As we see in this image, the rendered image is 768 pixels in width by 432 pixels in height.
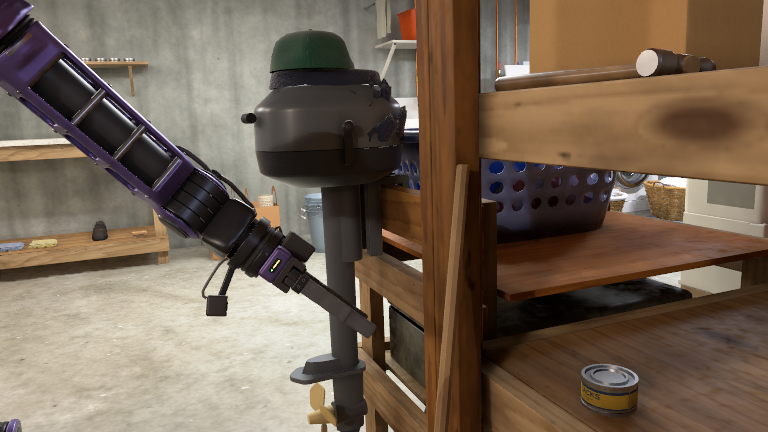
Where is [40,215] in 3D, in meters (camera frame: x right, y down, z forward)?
(-2.424, -0.004, 4.077)

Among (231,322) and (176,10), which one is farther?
(176,10)

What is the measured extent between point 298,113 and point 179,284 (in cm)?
261.4

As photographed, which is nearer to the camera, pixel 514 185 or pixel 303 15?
pixel 514 185

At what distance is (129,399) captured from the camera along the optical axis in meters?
2.025

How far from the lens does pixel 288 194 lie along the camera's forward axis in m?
4.732

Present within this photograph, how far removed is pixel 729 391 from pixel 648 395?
0.111m

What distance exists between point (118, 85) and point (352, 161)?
11.782ft

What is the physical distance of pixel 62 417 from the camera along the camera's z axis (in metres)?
1.916

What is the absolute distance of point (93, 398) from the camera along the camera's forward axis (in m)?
2.043

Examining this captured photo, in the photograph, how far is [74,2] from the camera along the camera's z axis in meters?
3.972

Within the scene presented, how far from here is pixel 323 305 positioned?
2.165 feet

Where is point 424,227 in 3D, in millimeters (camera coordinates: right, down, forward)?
(63, 18, 903)

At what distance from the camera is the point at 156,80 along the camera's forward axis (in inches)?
166.81

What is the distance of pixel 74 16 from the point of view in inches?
156.85

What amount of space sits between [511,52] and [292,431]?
4420mm

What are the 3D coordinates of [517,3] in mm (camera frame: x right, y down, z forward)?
(1222, -1945, 5289)

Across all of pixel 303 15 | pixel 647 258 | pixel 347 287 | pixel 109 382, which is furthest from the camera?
pixel 303 15

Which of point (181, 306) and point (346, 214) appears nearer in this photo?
point (346, 214)

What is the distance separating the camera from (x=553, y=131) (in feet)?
2.165

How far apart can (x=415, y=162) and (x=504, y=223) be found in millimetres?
258

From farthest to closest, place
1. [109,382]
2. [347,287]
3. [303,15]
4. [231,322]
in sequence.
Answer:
1. [303,15]
2. [231,322]
3. [109,382]
4. [347,287]

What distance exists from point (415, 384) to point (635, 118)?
1.080m
